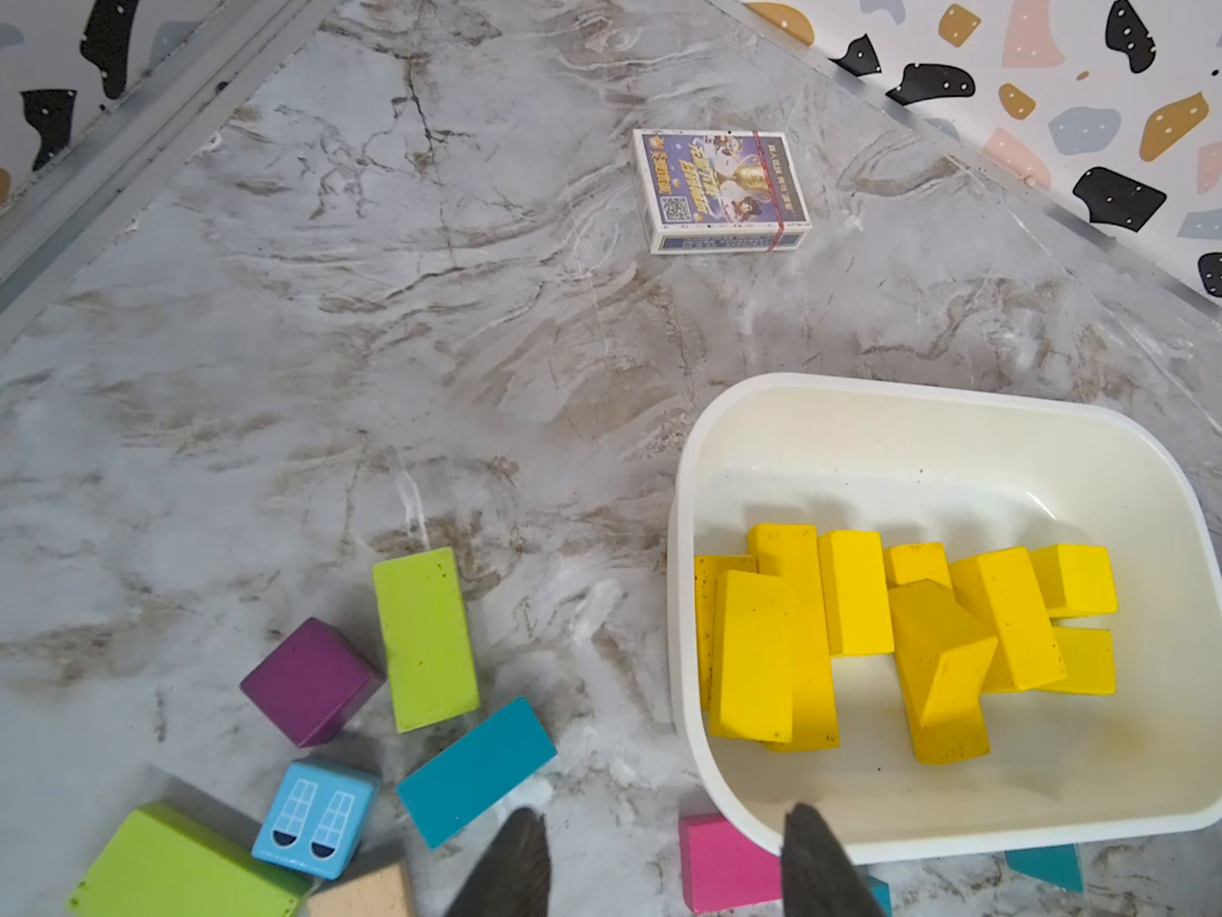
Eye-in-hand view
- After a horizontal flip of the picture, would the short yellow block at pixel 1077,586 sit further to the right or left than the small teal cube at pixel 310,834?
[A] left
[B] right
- [A] left
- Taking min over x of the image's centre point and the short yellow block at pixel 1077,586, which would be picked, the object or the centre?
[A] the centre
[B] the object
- [A] the centre
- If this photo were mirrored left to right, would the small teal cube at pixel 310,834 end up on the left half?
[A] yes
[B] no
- [B] no
